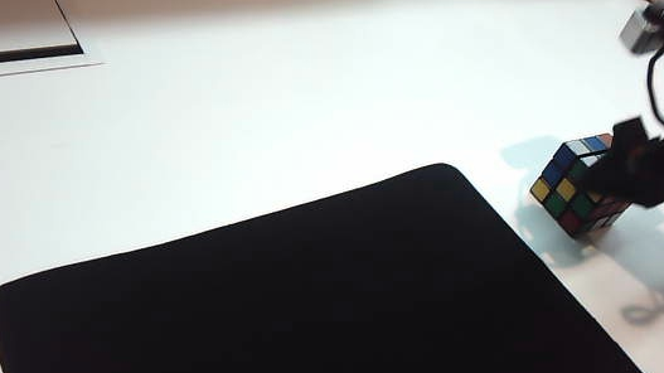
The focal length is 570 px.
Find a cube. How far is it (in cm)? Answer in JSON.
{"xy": [580, 211], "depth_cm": 47.0}
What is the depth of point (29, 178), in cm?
38.1
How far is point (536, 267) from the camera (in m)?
0.45
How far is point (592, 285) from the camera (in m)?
0.45
